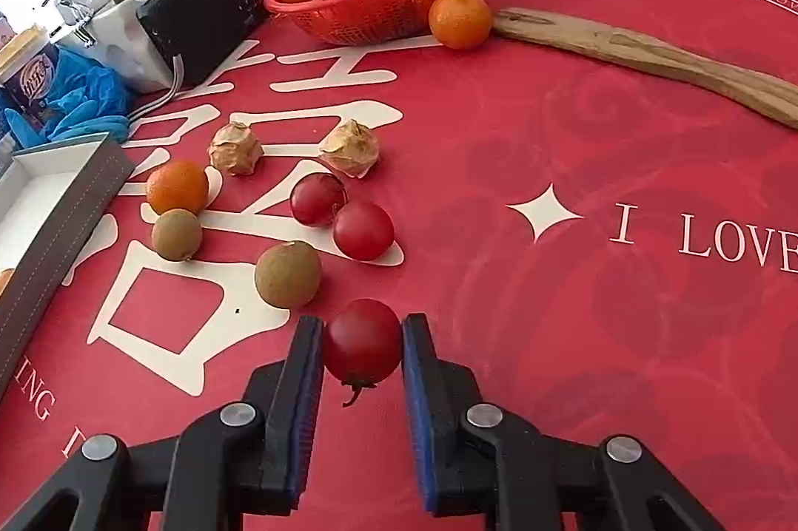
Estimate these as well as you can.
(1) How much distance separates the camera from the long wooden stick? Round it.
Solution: 16 cm
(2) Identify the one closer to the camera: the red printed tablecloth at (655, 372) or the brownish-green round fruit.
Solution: The red printed tablecloth
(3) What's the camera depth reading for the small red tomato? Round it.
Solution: 11 cm
